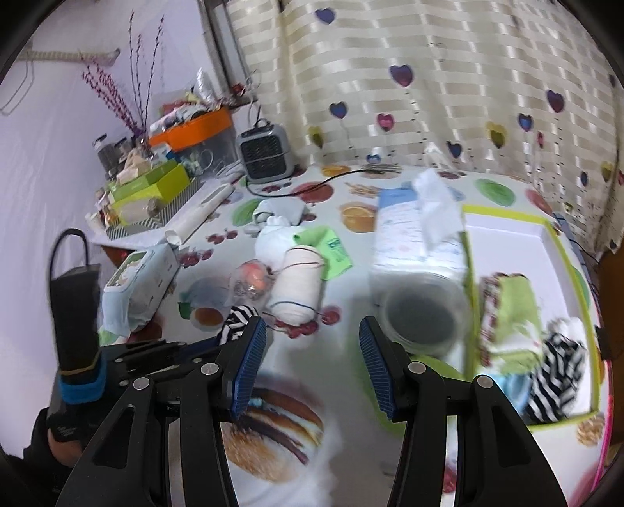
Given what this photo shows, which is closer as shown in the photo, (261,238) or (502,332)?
(502,332)

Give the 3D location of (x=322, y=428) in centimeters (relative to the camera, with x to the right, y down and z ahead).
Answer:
(1.0, 13.4, 16.0)

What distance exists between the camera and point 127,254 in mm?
828

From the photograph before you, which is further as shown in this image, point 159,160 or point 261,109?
point 159,160

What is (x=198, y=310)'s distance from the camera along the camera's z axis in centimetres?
28.6

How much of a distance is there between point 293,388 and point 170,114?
0.828 m

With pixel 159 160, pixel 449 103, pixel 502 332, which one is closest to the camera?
pixel 502 332

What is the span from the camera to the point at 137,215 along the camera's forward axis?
511 millimetres

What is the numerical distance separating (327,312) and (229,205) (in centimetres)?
36.9

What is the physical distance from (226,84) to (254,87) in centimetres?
24.3

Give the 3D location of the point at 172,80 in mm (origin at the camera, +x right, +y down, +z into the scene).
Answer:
(-532, -697, 611)

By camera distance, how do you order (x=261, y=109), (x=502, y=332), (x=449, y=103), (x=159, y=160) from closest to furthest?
(x=502, y=332) < (x=449, y=103) < (x=261, y=109) < (x=159, y=160)

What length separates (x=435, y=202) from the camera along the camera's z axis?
206 millimetres

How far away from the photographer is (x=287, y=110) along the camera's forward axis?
0.546 m

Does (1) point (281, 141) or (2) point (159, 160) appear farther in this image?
(2) point (159, 160)

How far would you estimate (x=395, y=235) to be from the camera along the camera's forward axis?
8.15 inches

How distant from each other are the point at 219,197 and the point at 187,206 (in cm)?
15.2

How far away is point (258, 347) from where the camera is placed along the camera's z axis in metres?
0.101

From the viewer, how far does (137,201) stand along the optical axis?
50.9 cm

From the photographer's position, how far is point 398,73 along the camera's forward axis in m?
0.434

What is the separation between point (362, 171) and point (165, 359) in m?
0.482

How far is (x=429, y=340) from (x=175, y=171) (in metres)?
0.738

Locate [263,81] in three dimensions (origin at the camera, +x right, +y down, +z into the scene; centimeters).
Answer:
(-11.8, -45.8, 47.7)
